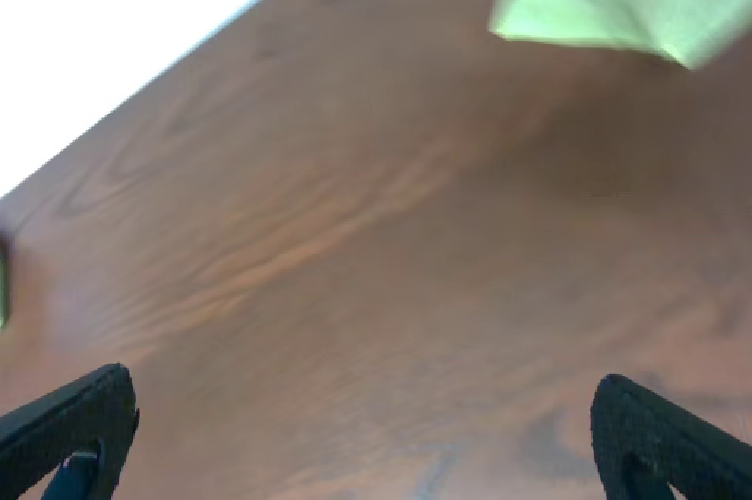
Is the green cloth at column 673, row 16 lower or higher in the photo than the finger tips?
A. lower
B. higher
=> B. higher
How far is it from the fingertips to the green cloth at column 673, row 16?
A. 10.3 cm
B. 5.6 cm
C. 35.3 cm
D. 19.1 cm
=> C. 35.3 cm
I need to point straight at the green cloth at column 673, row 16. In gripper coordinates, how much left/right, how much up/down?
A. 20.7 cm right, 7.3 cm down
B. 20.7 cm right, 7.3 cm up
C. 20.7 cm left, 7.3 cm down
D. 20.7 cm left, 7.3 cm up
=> B. 20.7 cm right, 7.3 cm up
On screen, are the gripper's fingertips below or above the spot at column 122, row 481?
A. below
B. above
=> B. above
